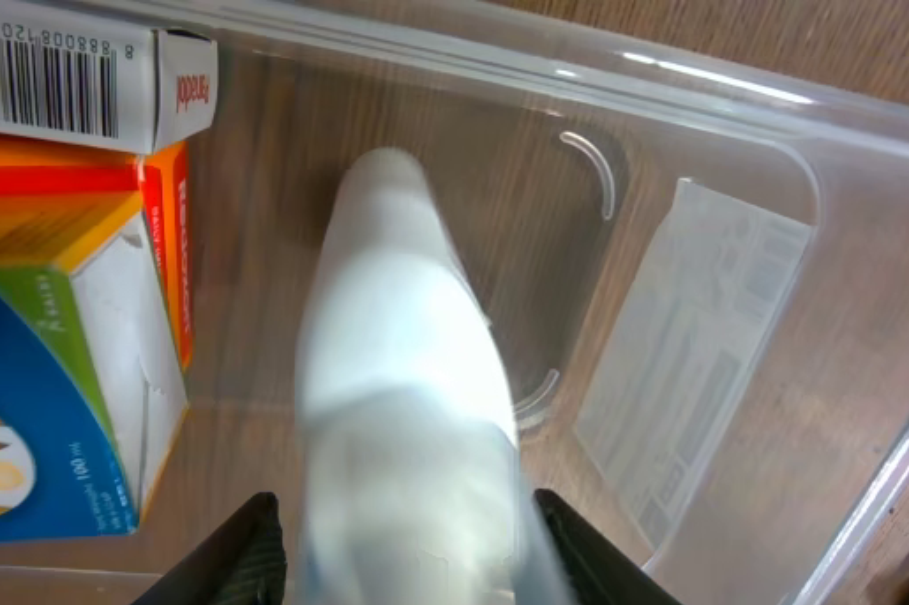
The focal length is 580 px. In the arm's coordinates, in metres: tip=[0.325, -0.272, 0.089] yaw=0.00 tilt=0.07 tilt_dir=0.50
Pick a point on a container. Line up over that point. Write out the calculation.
Container: at (581, 131)
Where the gripper would land: (388, 298)
Gap right in the image ≈ 0.057 m
Gap up in the image ≈ 0.053 m
Image right, in the arm's axes = (cos(yaw), sin(yaw)) = (cos(0.00), sin(0.00)) = (1.000, 0.000)
Image up, in the arm's axes = (-sin(yaw), cos(yaw)) = (0.000, 1.000)
Move = gap right * image right + gap up * image up = 0.057 * (1.000, 0.000) + 0.053 * (0.000, 1.000) = (0.057, 0.053) m
Goal = tip + move = (0.325, -0.272) + (0.057, 0.053) = (0.382, -0.219) m
Length of the move = sqrt(0.057^2 + 0.053^2) = 0.078 m
Lined up before moving (within 0.02 m)? 0.078 >= 0.02, so no
